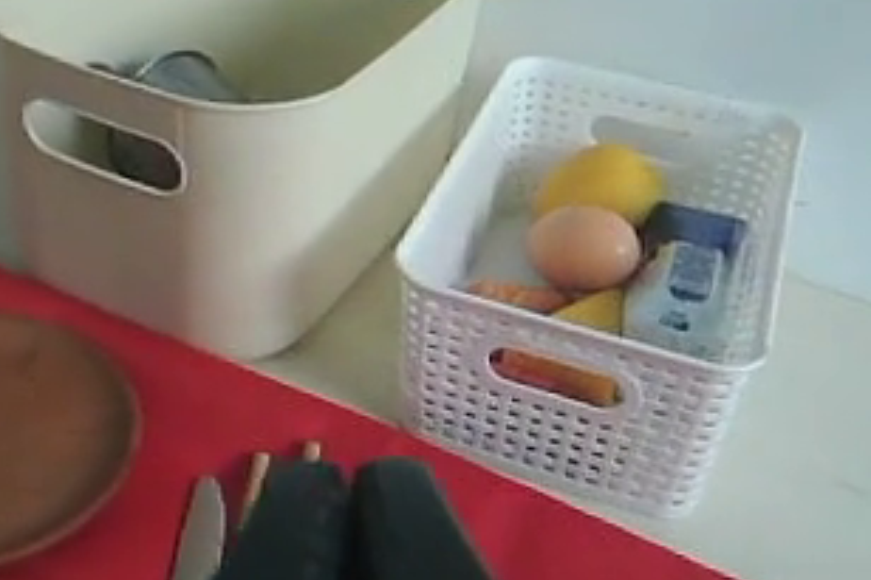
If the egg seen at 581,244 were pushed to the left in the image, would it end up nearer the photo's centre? Yes
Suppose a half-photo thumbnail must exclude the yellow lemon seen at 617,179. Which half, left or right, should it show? Left
